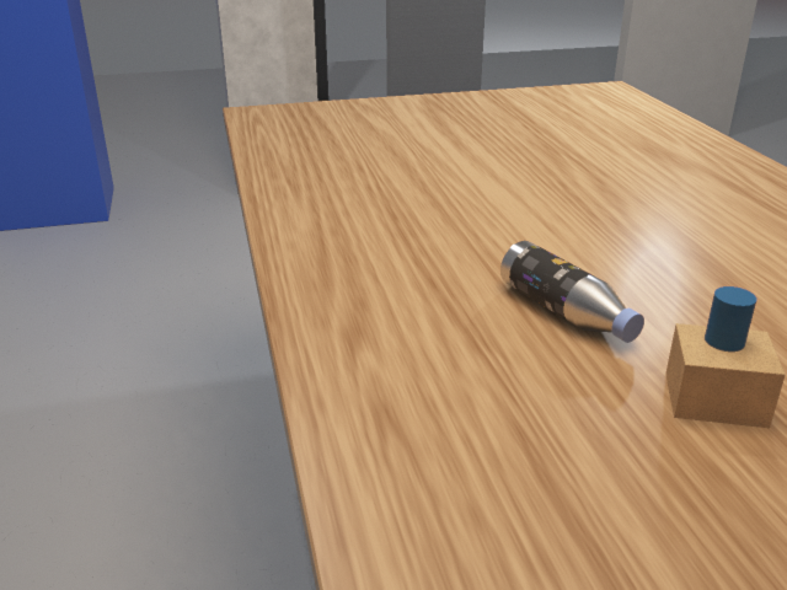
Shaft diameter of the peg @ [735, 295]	0.033m
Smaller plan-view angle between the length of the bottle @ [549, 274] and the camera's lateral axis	57 deg
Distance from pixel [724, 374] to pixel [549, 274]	0.211m
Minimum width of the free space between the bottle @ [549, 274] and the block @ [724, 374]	0.044m
